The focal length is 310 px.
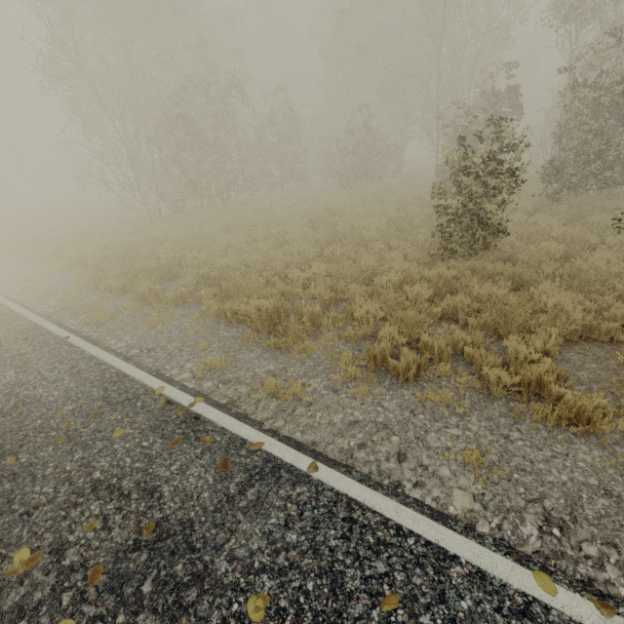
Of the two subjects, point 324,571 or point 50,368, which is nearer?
point 324,571

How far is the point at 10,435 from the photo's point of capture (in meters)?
3.83

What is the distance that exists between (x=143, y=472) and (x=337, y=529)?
2.05 metres

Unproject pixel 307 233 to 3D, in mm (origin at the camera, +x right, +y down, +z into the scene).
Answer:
(-150, -2679, 10648)

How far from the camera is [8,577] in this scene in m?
2.44

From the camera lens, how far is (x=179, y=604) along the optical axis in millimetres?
2211

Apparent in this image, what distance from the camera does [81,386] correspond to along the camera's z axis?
4617mm

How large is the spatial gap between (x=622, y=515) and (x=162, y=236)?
14.3m

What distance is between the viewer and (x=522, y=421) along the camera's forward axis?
3.53 m

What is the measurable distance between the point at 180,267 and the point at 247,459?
8042 millimetres

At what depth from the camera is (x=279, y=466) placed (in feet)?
10.4

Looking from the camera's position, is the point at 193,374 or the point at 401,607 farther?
the point at 193,374

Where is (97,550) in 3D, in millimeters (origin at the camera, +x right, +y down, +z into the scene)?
(-1763, 1964, 2570)

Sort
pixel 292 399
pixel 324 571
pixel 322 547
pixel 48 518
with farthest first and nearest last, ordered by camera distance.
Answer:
pixel 292 399 > pixel 48 518 > pixel 322 547 > pixel 324 571

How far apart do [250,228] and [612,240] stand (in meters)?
10.6

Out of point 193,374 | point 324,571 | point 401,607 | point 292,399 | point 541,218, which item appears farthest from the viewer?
point 541,218

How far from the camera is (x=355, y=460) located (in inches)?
129

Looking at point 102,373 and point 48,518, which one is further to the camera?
point 102,373

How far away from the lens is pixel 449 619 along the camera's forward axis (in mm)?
2031

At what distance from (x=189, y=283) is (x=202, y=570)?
6.50 m

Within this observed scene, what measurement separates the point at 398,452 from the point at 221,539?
6.13ft

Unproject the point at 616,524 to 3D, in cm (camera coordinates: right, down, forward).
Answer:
(251, 174, 257)

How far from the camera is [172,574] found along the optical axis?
7.79 feet
